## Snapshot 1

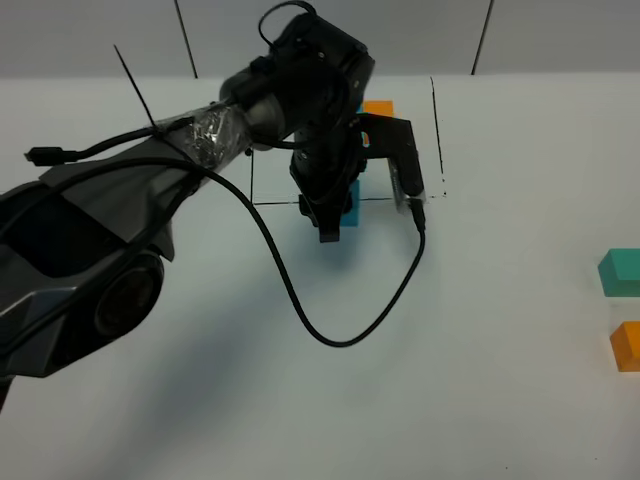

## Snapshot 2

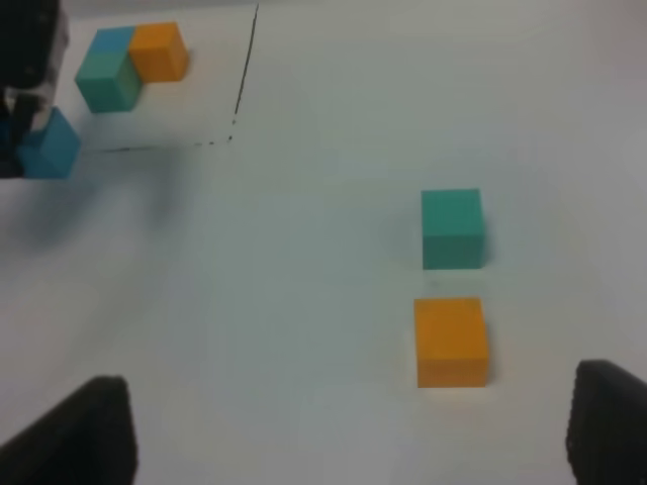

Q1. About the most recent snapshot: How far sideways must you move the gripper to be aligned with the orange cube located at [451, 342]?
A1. Right by 74 mm

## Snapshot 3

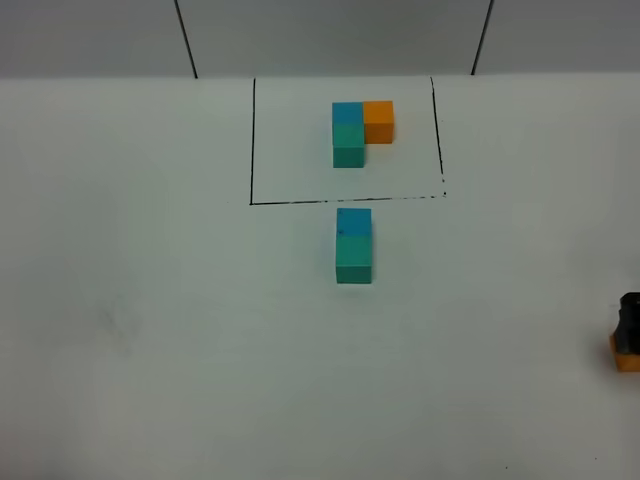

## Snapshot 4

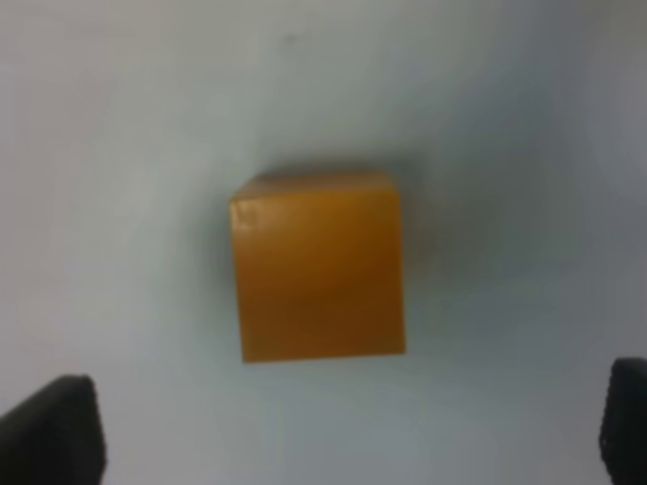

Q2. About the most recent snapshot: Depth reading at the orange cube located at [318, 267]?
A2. 142 mm

